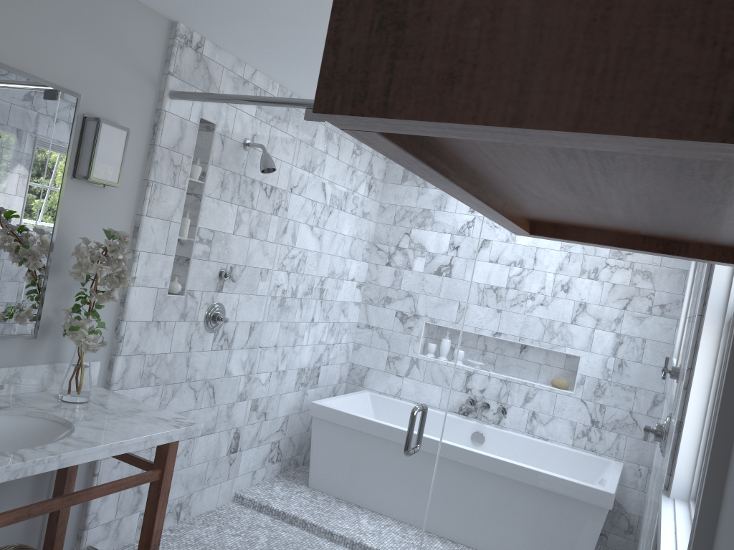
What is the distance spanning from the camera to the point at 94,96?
2583 mm

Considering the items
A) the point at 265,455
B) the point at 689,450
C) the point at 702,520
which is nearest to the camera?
the point at 702,520

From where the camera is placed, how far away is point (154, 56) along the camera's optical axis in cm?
282

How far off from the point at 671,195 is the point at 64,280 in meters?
2.54

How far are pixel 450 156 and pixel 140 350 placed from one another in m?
5.22

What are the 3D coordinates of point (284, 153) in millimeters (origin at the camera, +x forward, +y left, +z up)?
(6680, 862, 1277)

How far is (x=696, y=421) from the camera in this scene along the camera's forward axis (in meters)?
1.79

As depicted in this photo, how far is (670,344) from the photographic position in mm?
6156

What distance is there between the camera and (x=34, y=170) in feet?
7.79

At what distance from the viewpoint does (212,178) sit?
6260 mm

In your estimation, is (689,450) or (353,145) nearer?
(689,450)

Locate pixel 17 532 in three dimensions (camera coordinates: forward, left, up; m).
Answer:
(2.62, 1.44, -1.06)

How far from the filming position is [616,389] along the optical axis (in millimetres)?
5970

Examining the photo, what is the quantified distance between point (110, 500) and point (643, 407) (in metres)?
4.71

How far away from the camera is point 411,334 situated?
252 inches

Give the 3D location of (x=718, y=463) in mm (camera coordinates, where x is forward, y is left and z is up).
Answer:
(968, -535, -288)

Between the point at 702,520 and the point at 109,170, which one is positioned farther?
the point at 109,170

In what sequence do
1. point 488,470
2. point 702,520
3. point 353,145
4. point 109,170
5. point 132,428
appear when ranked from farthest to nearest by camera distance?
point 353,145 → point 488,470 → point 109,170 → point 132,428 → point 702,520

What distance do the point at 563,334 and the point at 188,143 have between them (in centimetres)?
418

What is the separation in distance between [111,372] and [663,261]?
5.59 meters

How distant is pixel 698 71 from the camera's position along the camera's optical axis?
33 centimetres

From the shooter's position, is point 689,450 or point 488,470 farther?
point 488,470

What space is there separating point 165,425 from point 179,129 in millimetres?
4662
